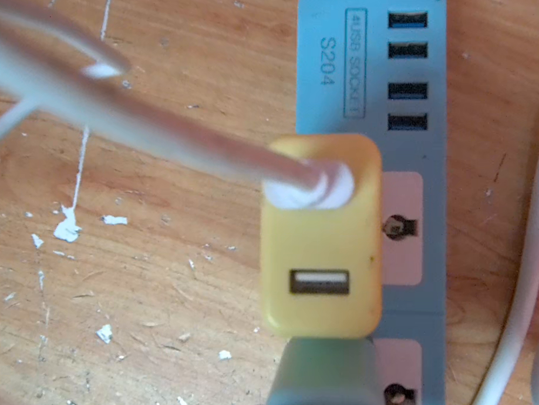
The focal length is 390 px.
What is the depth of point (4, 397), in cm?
16.5
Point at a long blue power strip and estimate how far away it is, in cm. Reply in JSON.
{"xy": [325, 42], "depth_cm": 13.1}
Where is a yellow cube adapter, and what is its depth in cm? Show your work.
Pixel: (322, 256)
Opposite edges: (260, 236), (382, 236)
Apparent size = 382 - 260 = 122 px
Real size: about 2.8 cm
Distance = focal length * real size / apparent size = 390 * 2.8 / 122 = 9.0 cm
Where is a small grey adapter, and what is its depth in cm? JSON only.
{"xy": [325, 395], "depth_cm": 8.0}
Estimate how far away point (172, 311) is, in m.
0.162
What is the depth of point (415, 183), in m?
0.127
